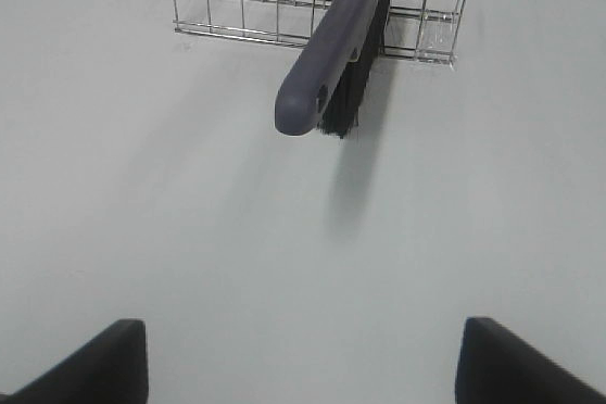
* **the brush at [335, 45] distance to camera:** 36.4cm
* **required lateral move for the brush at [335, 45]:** right
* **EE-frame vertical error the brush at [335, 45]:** up by 4.9cm
